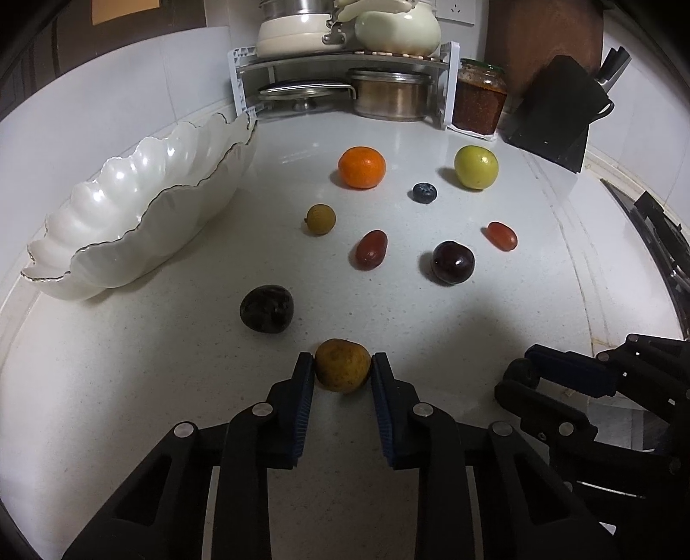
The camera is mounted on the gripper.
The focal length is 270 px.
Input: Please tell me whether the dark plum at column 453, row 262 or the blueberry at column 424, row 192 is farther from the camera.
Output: The more distant is the blueberry.
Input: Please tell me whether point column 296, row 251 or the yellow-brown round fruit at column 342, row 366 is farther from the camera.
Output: The more distant is point column 296, row 251.
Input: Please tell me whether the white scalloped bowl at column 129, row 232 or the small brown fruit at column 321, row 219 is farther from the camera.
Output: The more distant is the small brown fruit.
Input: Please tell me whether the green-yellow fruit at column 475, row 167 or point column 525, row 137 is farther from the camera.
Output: The more distant is point column 525, row 137.
